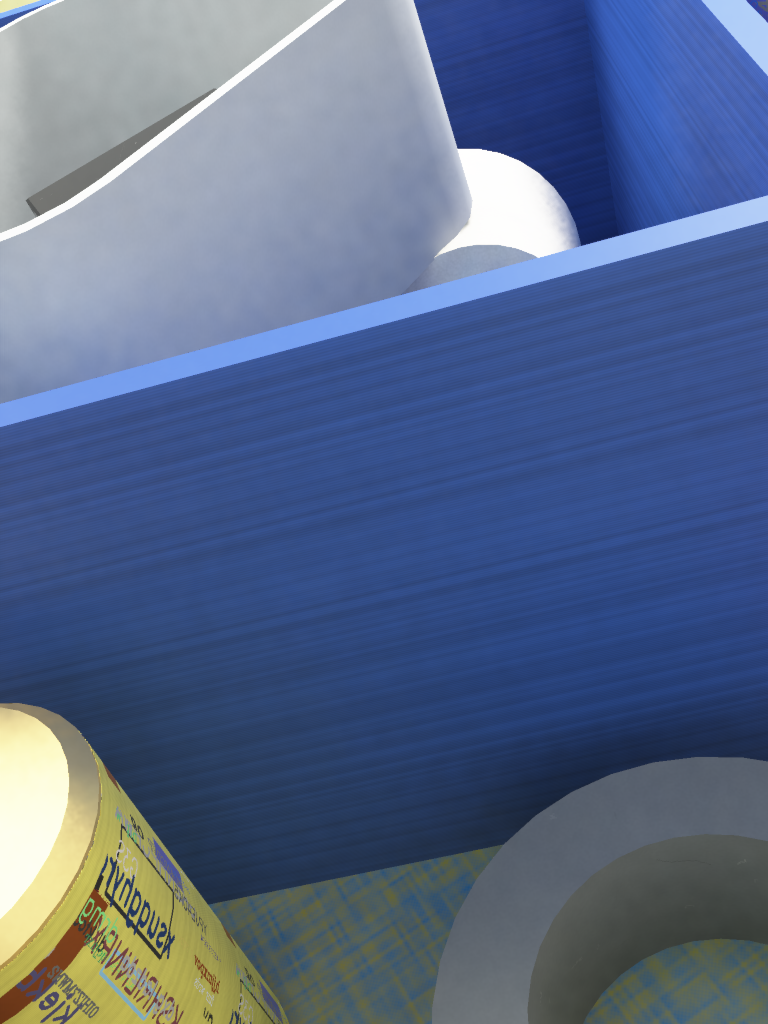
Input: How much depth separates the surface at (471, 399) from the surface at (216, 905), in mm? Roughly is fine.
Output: 109 mm
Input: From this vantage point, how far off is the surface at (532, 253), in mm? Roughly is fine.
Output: 322 mm
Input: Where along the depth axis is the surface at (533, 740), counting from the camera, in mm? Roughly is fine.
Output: 280 mm
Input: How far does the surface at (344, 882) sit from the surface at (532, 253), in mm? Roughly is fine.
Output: 186 mm
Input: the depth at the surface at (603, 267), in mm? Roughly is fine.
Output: 194 mm
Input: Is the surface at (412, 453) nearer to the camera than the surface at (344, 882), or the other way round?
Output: The surface at (412, 453)
